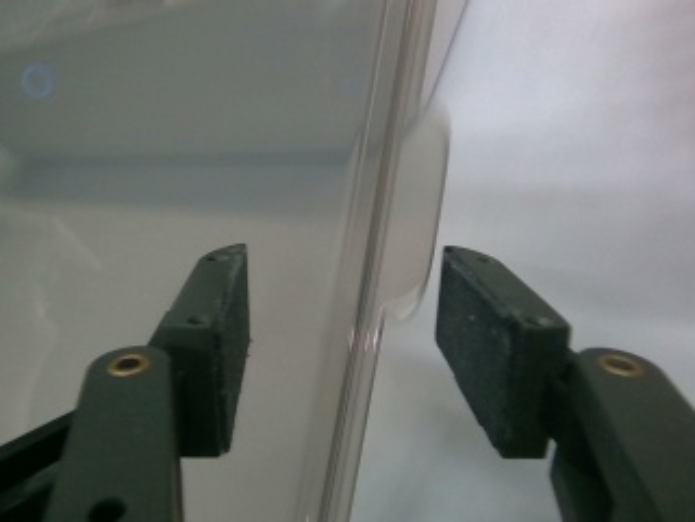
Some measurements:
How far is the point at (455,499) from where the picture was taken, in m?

That's 0.113 meters.

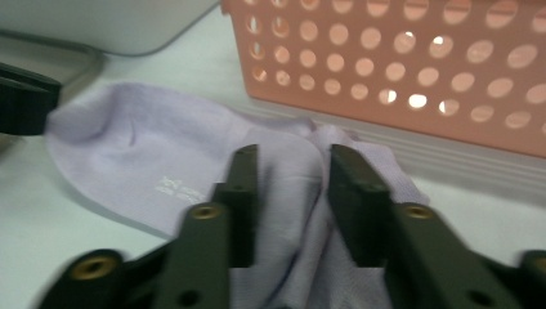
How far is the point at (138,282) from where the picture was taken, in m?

That's 0.057 meters.

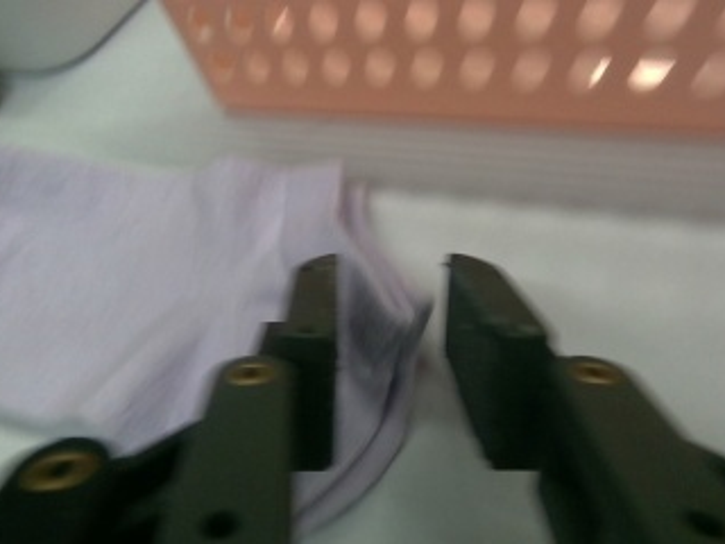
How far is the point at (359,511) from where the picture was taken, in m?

That's 0.091 meters.

